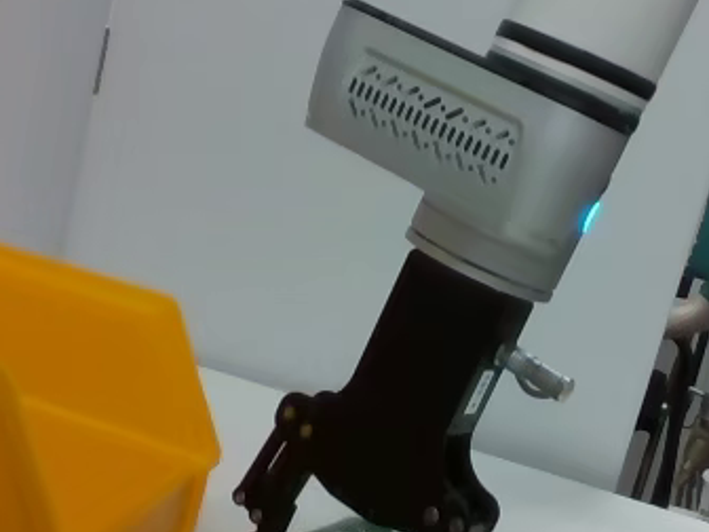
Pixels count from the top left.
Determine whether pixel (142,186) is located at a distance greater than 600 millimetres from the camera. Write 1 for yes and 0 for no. 1
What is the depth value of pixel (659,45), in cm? Its depth is about 45.5 centimetres.
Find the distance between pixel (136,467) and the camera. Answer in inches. It's about 21.0 inches away.
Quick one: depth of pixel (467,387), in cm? 47.1 centimetres, roughly.
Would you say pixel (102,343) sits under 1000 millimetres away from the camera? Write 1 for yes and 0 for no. 1
